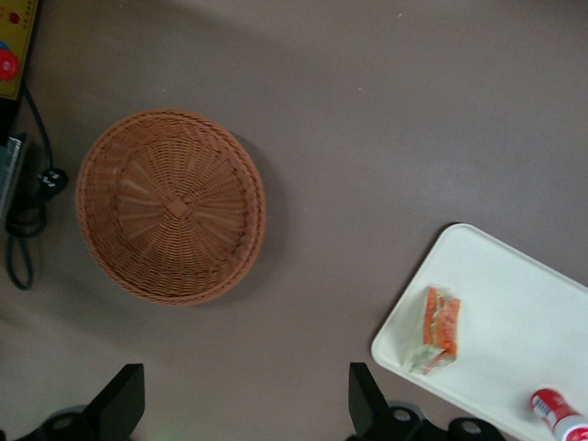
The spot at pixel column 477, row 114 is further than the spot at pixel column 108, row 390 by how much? Something like 0.404m.
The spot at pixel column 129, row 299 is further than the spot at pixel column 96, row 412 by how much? Something like 0.494m.
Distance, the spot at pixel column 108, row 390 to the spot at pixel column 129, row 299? Close to 0.539m.
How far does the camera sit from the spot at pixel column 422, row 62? Its depth is about 0.517m.
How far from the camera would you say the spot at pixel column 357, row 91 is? The spot at pixel column 357, row 91 sits about 0.528m away.
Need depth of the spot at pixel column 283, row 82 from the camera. Depth: 0.535m.
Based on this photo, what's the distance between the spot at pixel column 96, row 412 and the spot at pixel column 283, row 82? Approximately 0.508m.
